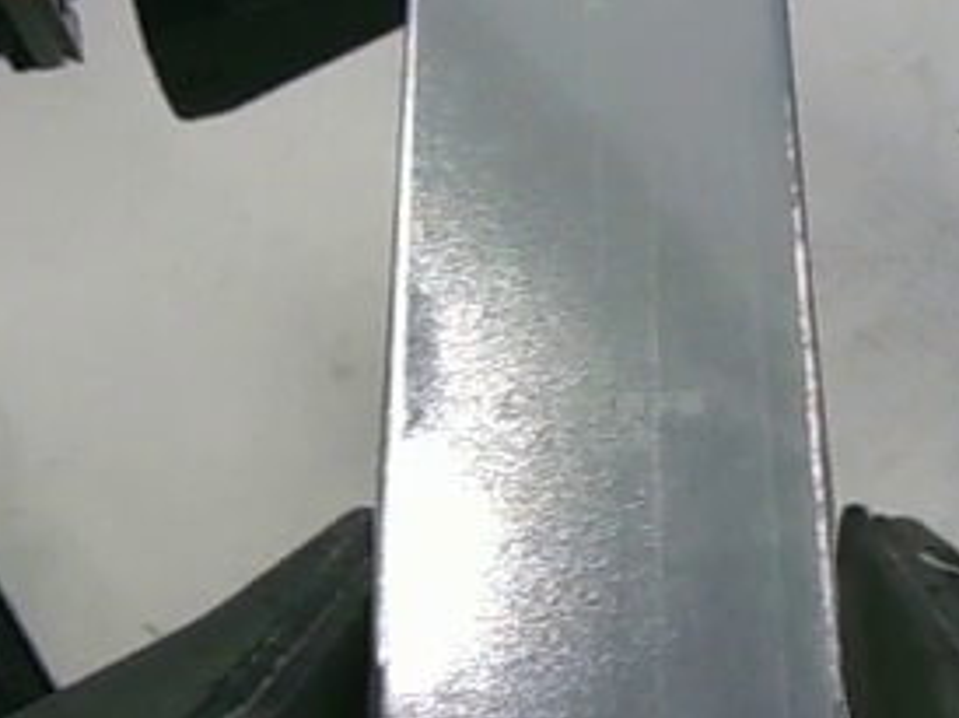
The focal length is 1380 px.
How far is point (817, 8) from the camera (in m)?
0.511
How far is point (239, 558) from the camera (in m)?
0.460
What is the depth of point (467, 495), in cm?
12.1
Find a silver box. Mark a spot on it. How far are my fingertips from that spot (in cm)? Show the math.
Where the fingertips would meet: pixel (609, 526), depth ~ 14.9 cm
Silver box: pixel (610, 653), depth ~ 11.5 cm
Forward = object depth - fingertip depth = 11.5 - 14.9 = -3.4 cm
Right of the fingertips ~ 0.1 cm
Down from the fingertips ~ 0.6 cm
Straight-line distance = sqrt(forward**2 + right**2 + down**2) = sqrt((-3.4)**2 + 0.1**2 + 0.6**2) = 3.5 cm
